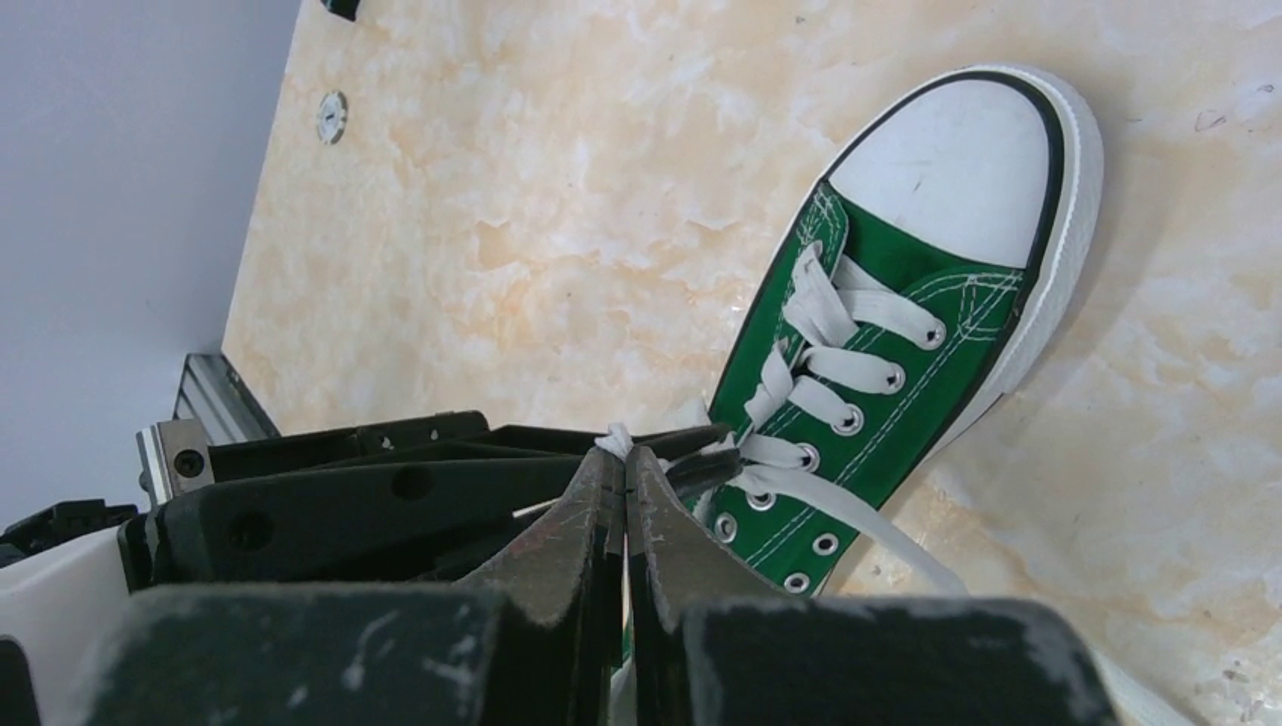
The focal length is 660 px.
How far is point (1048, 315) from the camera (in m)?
0.192
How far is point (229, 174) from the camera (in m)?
0.606
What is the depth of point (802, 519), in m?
0.200
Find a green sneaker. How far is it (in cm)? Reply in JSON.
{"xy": [910, 303], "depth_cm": 18.8}
